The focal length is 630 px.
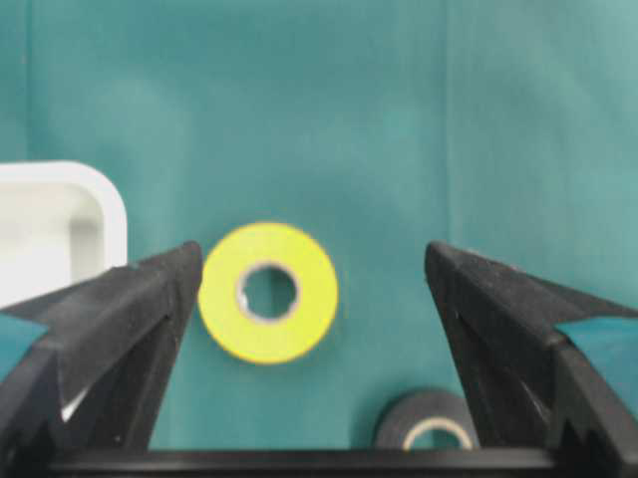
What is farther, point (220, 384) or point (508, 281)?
point (220, 384)

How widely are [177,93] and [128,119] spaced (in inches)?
1.28

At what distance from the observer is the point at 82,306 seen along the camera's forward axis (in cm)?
11.2

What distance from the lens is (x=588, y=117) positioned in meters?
0.37

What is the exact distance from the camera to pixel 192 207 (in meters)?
0.36

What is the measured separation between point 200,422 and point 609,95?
30.2 centimetres

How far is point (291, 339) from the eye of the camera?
13.33 inches

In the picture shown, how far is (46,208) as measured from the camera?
0.35 meters

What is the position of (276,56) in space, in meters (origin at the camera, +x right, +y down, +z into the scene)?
(-0.019, -0.105, 0.371)

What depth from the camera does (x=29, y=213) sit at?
353 mm

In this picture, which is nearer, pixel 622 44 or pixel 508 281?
pixel 508 281

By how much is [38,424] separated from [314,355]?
0.894 ft

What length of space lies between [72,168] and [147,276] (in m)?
0.21

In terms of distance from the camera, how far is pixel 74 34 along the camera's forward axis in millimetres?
371

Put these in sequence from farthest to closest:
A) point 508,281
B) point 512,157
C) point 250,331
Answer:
point 512,157, point 250,331, point 508,281

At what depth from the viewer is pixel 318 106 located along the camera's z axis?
1.210 ft

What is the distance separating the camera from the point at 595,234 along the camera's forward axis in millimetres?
362

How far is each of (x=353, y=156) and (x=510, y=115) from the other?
3.76 inches

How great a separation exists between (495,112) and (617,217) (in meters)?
0.09

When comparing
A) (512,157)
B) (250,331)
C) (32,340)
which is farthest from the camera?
(512,157)

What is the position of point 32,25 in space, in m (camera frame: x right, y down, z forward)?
(-0.163, -0.123, 0.371)

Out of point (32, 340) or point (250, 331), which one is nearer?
point (32, 340)

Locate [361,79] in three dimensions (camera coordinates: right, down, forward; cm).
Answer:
(3.0, -9.1, 37.1)
